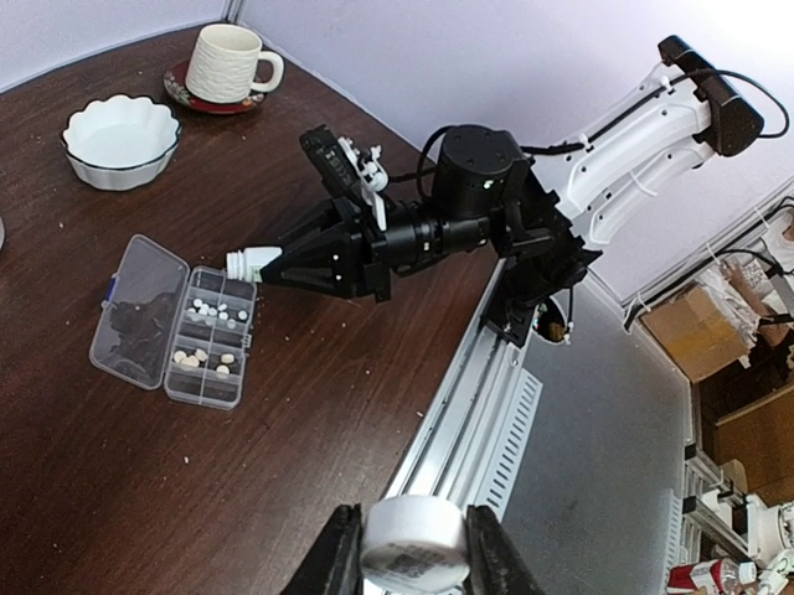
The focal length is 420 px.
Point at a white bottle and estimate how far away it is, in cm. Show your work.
Pixel: (243, 265)
Edges: (254, 247), (254, 282)
Span in pixels = 282 - 247 = 35 px
Real span ≈ 2.9 cm
Distance from the camera = focal length · real span / span in pixels = 420 · 2.9 / 35 = 34.8 cm
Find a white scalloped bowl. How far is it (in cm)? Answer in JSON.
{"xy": [122, 139], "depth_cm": 38.7}
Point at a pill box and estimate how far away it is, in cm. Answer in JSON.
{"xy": [147, 322], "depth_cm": 30.9}
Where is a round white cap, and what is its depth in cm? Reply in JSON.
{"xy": [414, 552], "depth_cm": 7.4}
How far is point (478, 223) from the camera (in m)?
0.360
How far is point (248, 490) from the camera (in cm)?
29.8
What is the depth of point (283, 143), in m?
0.527
